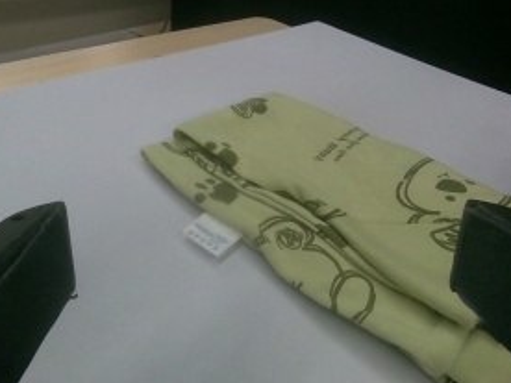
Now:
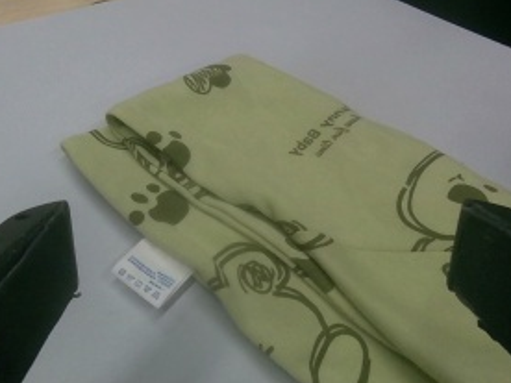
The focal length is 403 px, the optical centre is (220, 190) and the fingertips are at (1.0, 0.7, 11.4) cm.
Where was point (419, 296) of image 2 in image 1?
[414, 254]
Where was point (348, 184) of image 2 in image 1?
[359, 178]
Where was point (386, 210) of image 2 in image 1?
[387, 195]
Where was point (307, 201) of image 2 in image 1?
[327, 189]
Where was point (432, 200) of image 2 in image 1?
[423, 189]
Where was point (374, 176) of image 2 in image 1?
[379, 173]
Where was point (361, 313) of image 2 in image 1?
[369, 262]
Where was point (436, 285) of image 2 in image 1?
[426, 247]
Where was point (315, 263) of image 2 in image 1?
[333, 229]
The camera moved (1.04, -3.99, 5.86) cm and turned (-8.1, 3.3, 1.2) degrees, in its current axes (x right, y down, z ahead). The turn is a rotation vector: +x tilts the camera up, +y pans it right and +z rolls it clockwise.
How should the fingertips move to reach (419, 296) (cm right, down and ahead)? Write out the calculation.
Match in image 1: (414, 254)
Lens distortion: small
Without the rotation = (414, 254) rotated by (8.1, -3.3, -1.2) degrees = (385, 192)
Disparity in y = 192 − 296 = -104 px
Pixels from centre = 192 − 190 = 2 px
Depth = (focal length × move down − pixels from centre × move ahead) / disparity = (403 × (-3.99) − 2 × 5.86) / (-104) = (-1607.97 − 11.72) / (-104) = -1619.69 / (-104) = 15.6 cm
Right of the camera = (x − centre x) × depth / focal length = (419 − 220) × 15.6 / 403 = 7.7 cm
Down from the camera = (y − centre y) × depth / focal length = (296 − 190) × 15.6 / 403 = 4.1 cm
From the fingertips = (right, down, depth) − fingertips = (7.7, 4.1, 15.6) − (1.0, 0.7, 11.4) = (6.7, 3.4, 4.2) cm
Is that point where the fingertips would close? no
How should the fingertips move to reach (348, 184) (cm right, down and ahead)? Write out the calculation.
Match in image 1: (359, 178)
Lens distortion: small
Without the rotation = (359, 178) rotated by (8.1, -3.3, -1.2) degrees = (334, 118)
Disparity in y = 118 − 184 = -66 px
Pixels from centre = 118 − 190 = -72 px
Depth = (focal length × move down − pixels from centre × move ahead) / disparity = (403 × (-3.99) − (-72) × 5.86) / (-66) = (-1607.97 − (-421.92)) / (-66) = -1186.05 / (-66) = 18.0 cm
Right of the camera = (x − centre x) × depth / focal length = (348 − 220) × 18.0 / 403 = 5.7 cm
Down from the camera = (y − centre y) × depth / focal length = (184 − 190) × 18.0 / 403 = -0.3 cm
From the fingertips = (right, down, depth) − fingertips = (5.7, -0.3, 18.0) − (1.0, 0.7, 11.4) = (4.7, -1.0, 6.6) cm
Is that point where the fingertips would close? no
